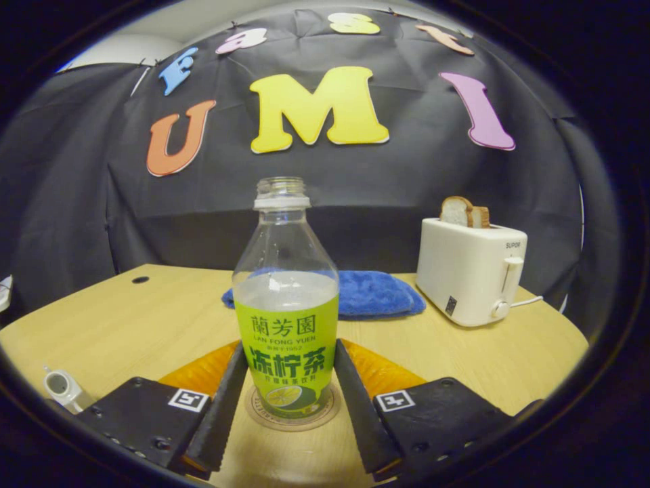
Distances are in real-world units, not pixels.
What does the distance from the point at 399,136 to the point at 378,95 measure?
0.487 ft

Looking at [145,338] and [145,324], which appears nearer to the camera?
[145,338]

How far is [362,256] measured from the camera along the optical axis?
50.3 cm

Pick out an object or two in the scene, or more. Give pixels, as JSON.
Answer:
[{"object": "water bottle", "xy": [286, 318]}, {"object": "round coaster", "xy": [294, 425]}]

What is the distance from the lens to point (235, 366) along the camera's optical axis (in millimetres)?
95

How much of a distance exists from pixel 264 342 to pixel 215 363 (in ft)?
0.114

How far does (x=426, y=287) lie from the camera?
381 mm

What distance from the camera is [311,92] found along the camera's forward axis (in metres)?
0.446

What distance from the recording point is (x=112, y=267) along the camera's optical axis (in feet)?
2.151

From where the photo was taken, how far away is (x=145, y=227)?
23.79 inches

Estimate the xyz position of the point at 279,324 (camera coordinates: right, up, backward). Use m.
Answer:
(-0.020, -0.043, -0.093)

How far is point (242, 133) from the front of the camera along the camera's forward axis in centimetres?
49.3

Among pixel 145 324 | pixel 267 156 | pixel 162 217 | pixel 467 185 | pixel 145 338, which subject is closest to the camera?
pixel 145 338

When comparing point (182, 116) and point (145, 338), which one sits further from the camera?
point (182, 116)

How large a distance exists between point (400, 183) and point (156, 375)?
1.881 ft

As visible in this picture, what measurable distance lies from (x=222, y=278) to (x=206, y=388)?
1.563ft

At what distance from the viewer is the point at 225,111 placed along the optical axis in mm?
489

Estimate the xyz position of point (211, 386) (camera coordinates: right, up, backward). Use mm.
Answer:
(-50, -76, -70)
